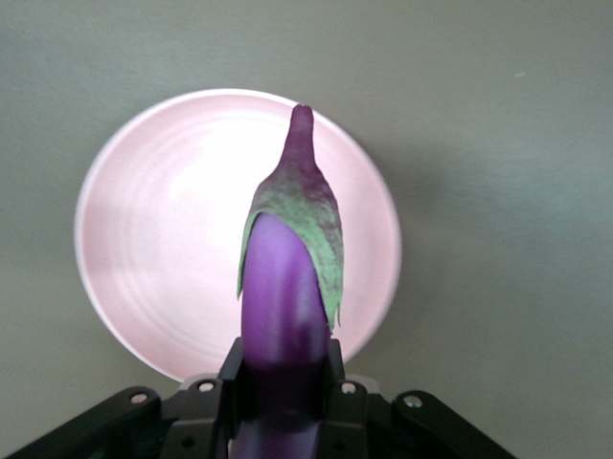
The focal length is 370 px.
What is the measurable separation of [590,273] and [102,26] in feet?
1.185

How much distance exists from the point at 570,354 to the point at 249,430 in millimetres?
265

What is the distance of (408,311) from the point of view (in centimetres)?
26.8

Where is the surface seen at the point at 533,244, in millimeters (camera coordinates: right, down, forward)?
(155, 7, 255)

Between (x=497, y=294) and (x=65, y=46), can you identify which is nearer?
(x=65, y=46)

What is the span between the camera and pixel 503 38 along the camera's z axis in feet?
0.737

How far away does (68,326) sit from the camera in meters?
0.272

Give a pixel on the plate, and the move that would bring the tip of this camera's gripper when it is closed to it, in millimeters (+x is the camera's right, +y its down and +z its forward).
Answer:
[164,239], offset (-87, -58, 85)

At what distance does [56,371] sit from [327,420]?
0.278 m

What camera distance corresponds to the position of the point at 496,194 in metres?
0.247

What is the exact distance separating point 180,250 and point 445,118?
0.637 ft

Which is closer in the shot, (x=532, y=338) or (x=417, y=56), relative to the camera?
(x=417, y=56)

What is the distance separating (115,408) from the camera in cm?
10.4

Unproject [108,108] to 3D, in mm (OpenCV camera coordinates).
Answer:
(-128, -80, 234)

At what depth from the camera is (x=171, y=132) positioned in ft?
0.738

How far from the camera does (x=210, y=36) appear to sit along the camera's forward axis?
0.736ft

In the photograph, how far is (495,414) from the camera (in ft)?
0.950

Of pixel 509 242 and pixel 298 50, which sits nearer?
pixel 298 50

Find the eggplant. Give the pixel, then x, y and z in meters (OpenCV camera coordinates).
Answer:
(287, 276), at (-0.007, 0.014, 0.117)
